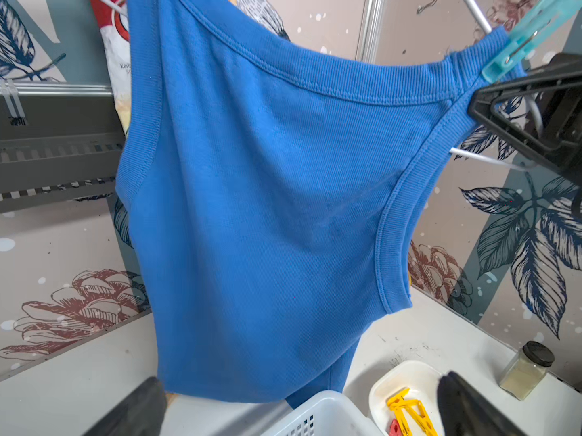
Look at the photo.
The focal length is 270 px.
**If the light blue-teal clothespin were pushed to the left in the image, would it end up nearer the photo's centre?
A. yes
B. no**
A

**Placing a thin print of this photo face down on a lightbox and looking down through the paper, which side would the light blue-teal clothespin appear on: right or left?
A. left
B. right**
A

